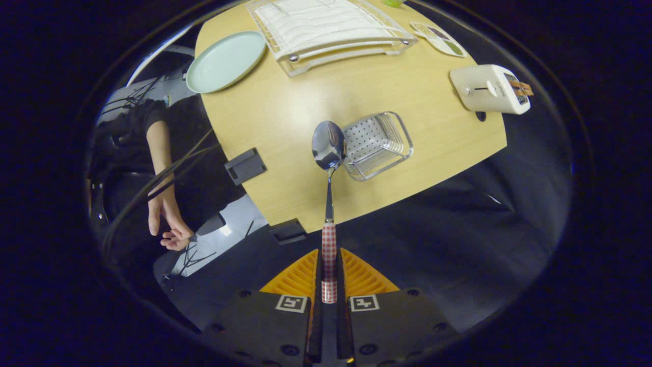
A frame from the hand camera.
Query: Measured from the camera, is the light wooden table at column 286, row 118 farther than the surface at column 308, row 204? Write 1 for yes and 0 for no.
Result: 0
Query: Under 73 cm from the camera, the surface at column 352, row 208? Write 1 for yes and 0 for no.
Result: 1
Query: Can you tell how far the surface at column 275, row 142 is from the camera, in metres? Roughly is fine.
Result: 0.28 m.
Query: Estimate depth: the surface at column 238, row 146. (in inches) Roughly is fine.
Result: The camera is 11 in from the surface at column 238, row 146.
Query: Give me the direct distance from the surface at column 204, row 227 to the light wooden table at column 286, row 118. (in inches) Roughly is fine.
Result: About 21 in, straight-line.
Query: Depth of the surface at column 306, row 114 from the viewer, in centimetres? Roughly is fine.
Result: Maybe 26 cm.
